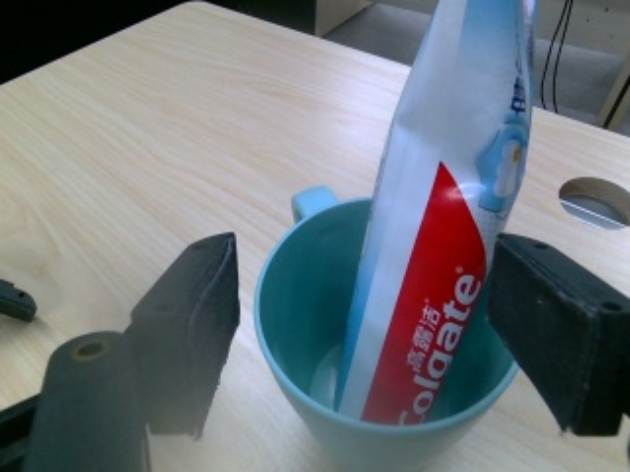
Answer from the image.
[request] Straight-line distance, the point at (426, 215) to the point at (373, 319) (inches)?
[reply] Roughly 1.7 inches.
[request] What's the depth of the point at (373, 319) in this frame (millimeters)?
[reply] The camera is 150 millimeters from the point at (373, 319).
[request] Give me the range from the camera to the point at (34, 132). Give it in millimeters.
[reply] Roughly 404 millimeters.
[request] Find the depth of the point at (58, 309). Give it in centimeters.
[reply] Maybe 26.9 centimeters.
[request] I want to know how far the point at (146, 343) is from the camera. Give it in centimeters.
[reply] That's 6.9 centimeters.
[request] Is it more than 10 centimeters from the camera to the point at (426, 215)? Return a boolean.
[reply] true
